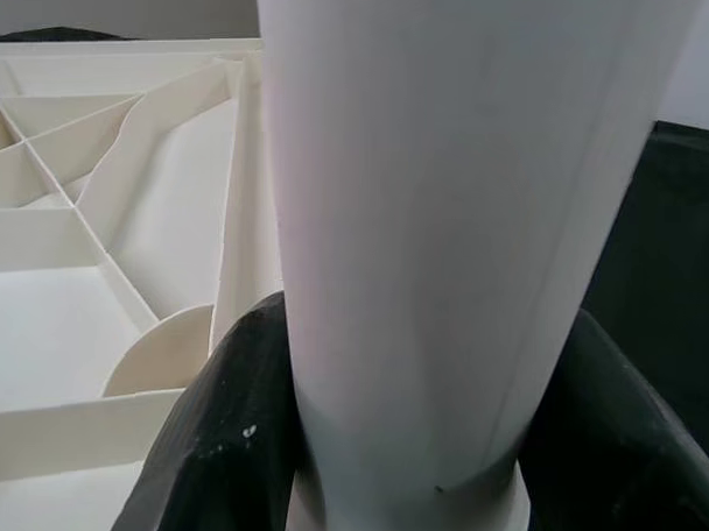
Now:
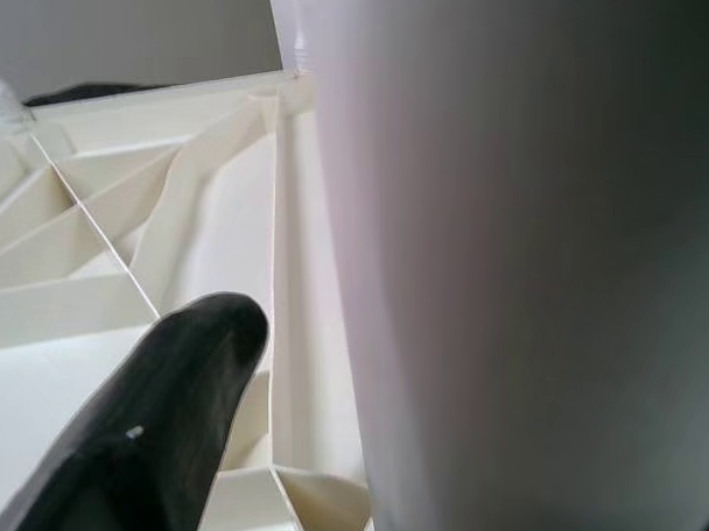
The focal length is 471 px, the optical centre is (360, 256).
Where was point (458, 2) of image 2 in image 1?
out of view
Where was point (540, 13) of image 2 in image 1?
out of view
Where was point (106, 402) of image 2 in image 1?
on the gripper
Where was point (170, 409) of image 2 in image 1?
on the gripper
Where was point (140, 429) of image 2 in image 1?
on the gripper
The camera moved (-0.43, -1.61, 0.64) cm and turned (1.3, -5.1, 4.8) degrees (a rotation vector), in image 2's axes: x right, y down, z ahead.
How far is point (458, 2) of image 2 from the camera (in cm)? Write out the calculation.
Match in image 1: out of view, so can't triangulate
Depth: about 11.7 cm
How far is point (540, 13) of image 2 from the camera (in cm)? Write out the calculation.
Match in image 1: out of view, so can't triangulate
Depth: about 9.7 cm
